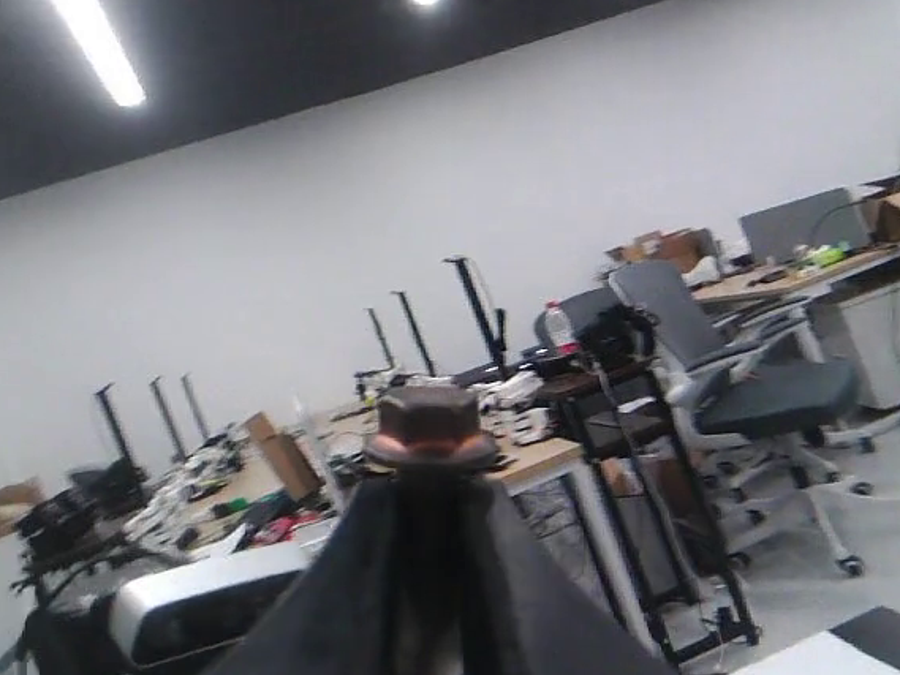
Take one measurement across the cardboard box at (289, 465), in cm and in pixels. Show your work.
Actual span ≈ 27.5 cm
Edges: (256, 416), (309, 494)
Span in pixels = sqrt((309 - 256)^2 + (494 - 416)^2) = 94 px
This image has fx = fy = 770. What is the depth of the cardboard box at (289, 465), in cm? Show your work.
Distance = focal length * actual span / span in pixels = 770 * 27.5 / 94 = 225.3 cm
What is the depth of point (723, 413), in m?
2.563
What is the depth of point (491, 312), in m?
2.243
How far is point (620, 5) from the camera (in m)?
4.524
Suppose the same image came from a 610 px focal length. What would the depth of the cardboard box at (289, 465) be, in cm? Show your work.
Distance = focal length * actual span / span in pixels = 610 * 27.5 / 94 = 178.5 cm
